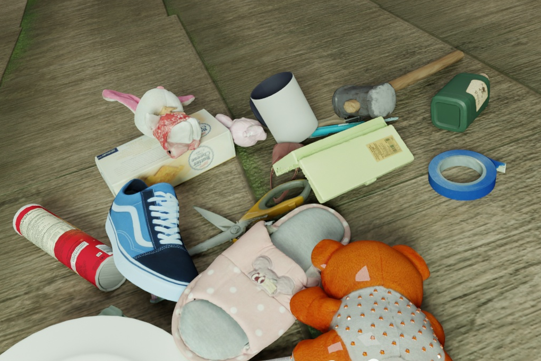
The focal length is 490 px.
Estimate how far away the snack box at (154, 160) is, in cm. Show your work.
Opposite edges: (106, 183), (228, 130)
True size across the line of sight ~ 22.2 cm
Size in pixels = sqrt((228 - 106)**2 + (183 - 130)**2) = 133 px
Depth = focal length * true size / size in pixels = 490 * 22.2 / 133 = 81.8 cm
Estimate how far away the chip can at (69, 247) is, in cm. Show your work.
Opposite edges: (19, 209), (124, 282)
True size across the line of sight ~ 17.8 cm
Size in pixels = sqrt((124 - 19)**2 + (282 - 209)**2) = 128 px
Depth = focal length * true size / size in pixels = 490 * 17.8 / 128 = 68.1 cm
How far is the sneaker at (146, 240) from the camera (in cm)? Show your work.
Opposite edges: (134, 178), (167, 300)
True size across the line of sight ~ 15.9 cm
Size in pixels = sqrt((167 - 134)**2 + (300 - 178)**2) = 126 px
Depth = focal length * true size / size in pixels = 490 * 15.9 / 126 = 61.8 cm
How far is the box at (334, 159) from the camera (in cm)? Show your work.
Opposite edges: (276, 175), (395, 128)
True size across the line of sight ~ 18.7 cm
Size in pixels = sqrt((395 - 276)**2 + (175 - 128)**2) = 128 px
Depth = focal length * true size / size in pixels = 490 * 18.7 / 128 = 71.6 cm
